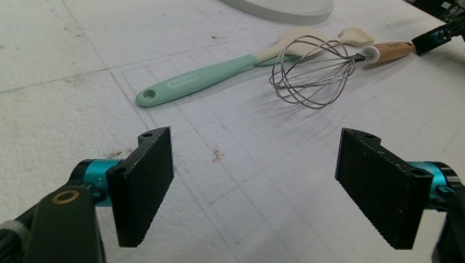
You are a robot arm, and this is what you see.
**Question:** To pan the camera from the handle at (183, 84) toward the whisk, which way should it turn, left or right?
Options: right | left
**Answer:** right

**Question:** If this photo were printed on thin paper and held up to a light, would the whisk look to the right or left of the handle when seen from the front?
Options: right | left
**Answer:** right

